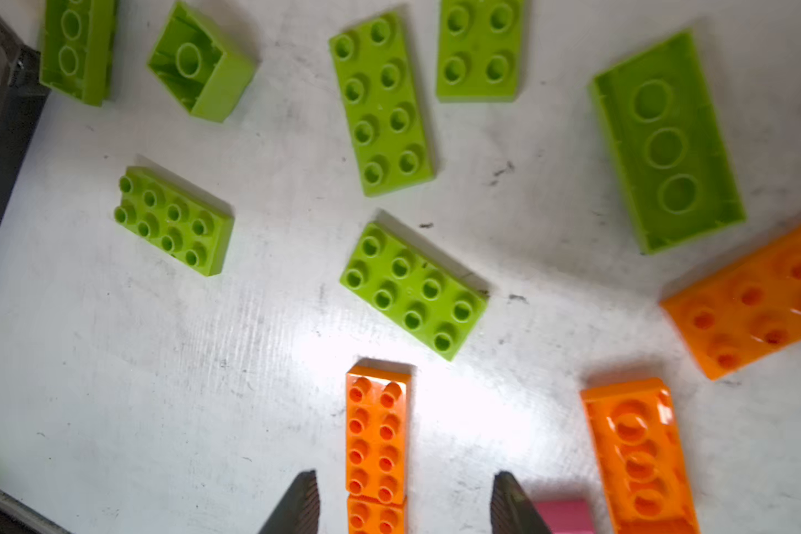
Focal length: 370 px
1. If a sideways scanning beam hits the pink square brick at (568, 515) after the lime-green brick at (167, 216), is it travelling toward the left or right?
right
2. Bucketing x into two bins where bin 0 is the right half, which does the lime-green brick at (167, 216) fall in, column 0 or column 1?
column 1
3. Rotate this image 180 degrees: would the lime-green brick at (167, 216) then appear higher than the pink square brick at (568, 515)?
no
